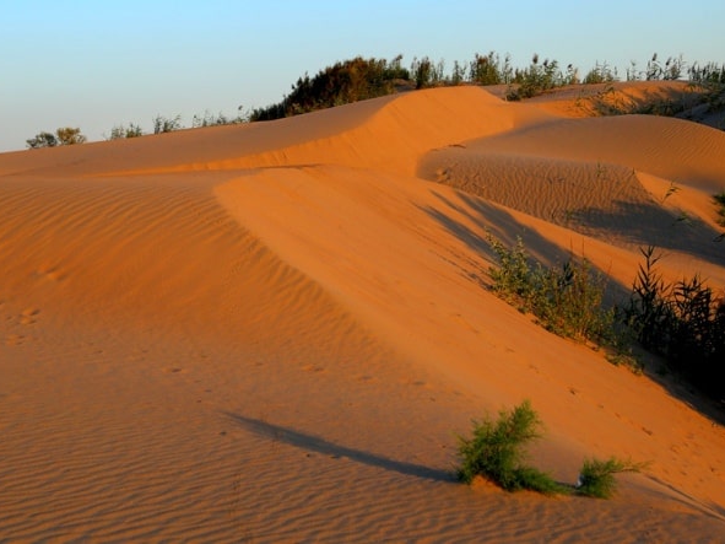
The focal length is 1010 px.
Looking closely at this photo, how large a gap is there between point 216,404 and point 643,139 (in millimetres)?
19817

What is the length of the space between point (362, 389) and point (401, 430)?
3.18ft

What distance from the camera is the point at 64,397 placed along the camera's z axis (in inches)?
247

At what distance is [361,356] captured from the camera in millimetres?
7689

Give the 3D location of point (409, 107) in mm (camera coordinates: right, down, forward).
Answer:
(1141, -4023, 24595)

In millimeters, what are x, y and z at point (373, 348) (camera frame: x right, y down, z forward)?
(86, 594, 7859)

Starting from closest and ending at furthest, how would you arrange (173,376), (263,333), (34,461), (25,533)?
(25,533)
(34,461)
(173,376)
(263,333)

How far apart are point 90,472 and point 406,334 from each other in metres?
4.02

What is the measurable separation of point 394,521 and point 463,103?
78.2 feet

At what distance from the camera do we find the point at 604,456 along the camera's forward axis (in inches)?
262

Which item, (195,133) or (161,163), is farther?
(195,133)

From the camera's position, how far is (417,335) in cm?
855

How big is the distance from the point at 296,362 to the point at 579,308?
449 cm

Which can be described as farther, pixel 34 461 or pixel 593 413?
pixel 593 413

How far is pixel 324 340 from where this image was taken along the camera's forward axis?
7.98 m

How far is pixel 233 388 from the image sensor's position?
6.69 meters

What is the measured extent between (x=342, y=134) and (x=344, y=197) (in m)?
6.96

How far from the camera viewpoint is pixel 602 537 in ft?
14.7

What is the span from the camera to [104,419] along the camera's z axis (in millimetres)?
5781

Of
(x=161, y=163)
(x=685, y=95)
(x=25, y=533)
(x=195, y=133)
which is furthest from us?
(x=685, y=95)

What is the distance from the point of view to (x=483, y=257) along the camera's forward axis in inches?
534

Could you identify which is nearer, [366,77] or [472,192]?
[472,192]

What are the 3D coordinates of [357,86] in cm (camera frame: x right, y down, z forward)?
(-16, -593, 3219)
